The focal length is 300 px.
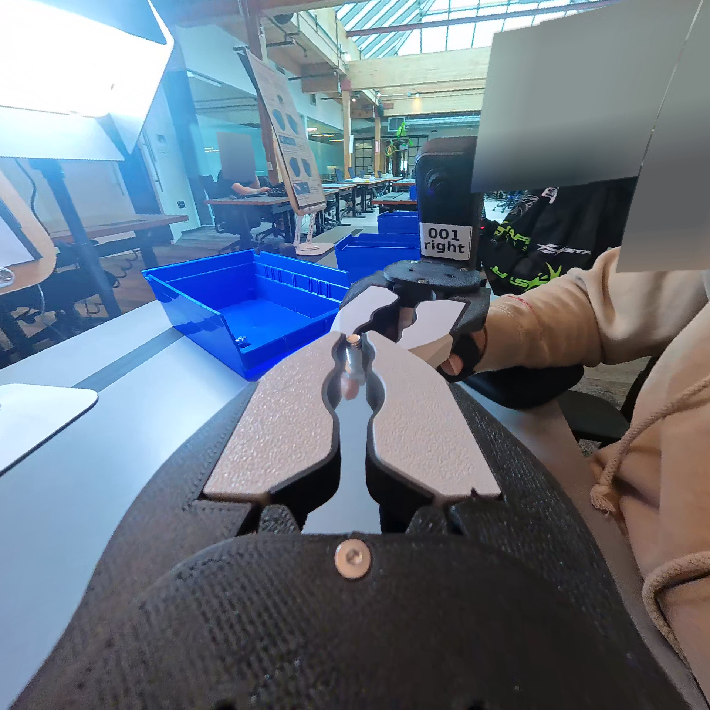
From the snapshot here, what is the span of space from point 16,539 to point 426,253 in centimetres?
39.3

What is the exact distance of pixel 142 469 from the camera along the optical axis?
0.282 m

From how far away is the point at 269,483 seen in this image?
65 millimetres

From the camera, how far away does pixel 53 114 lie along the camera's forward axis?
0.480 meters

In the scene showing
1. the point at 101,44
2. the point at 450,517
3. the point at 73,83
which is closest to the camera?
the point at 450,517

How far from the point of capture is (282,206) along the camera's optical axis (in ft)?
10.841

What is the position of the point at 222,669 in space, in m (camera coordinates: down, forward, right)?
(0.041, 0.039, -0.017)

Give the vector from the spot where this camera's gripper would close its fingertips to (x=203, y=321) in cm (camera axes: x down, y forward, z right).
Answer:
(-3.6, 25.3, -20.2)

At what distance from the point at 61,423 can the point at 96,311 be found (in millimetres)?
2430

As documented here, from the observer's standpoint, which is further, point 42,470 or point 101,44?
point 101,44

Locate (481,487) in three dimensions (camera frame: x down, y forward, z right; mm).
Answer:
(29, 65, 28)

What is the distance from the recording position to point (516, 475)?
2.67 inches

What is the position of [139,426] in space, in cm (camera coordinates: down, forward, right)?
(8.0, 33.1, -24.0)

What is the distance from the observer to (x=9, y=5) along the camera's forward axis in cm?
29.7

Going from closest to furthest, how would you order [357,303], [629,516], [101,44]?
[357,303] → [629,516] → [101,44]

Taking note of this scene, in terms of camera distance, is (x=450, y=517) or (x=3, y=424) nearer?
(x=450, y=517)

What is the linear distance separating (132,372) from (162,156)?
20.515ft

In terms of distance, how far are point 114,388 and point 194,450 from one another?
1.388 ft

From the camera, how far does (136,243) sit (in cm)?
185.4

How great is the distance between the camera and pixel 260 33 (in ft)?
13.463

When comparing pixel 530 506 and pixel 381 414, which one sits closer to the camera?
pixel 530 506

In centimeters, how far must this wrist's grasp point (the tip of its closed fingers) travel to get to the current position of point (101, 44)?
57.0

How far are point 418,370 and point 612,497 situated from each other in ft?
0.876

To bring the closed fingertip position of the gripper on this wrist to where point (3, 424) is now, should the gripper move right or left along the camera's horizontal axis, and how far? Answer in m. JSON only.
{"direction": "left", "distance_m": 0.391}

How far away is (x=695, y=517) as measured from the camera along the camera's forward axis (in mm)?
176

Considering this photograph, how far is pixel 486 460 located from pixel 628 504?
265 mm

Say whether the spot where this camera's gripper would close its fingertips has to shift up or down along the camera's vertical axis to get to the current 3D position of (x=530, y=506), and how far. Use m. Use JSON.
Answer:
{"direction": "down", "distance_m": 0.040}
